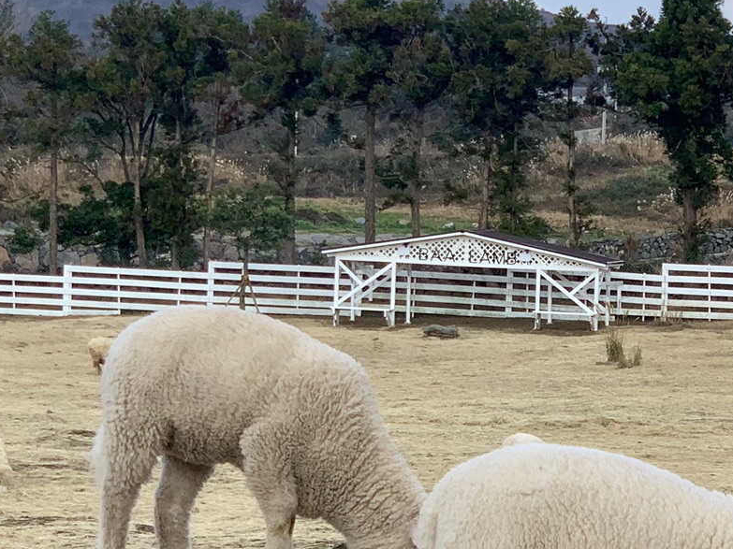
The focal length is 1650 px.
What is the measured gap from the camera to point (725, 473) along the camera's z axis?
14.0 metres

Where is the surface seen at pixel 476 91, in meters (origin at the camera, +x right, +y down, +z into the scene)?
(2.98, -4.96, 44.53)

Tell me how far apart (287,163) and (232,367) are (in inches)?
1422

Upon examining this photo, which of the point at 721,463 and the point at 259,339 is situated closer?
the point at 259,339

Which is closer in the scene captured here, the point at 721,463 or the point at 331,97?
the point at 721,463

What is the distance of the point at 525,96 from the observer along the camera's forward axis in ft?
147

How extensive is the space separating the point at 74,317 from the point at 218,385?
26582mm

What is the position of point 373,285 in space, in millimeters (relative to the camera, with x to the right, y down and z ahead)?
(155, 235, 35263)

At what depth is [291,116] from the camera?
4468cm

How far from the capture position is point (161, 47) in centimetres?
4422

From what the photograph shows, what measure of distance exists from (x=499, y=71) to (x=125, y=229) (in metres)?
10.8

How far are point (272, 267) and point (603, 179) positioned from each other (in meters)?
23.5

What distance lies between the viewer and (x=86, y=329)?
31067mm

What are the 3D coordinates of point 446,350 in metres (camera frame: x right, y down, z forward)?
(1.41, 1.34, 29.30)

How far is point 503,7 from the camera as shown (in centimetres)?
4547

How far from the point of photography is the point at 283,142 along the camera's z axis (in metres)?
45.4

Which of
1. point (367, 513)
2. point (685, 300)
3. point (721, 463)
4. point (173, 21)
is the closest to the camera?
point (367, 513)

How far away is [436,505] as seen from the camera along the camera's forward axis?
17.2ft

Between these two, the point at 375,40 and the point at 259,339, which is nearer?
the point at 259,339

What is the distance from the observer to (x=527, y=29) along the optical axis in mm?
44757

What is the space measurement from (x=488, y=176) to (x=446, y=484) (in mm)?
40843

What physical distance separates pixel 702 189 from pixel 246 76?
12257 millimetres

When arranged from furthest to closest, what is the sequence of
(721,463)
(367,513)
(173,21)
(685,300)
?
(173,21)
(685,300)
(721,463)
(367,513)
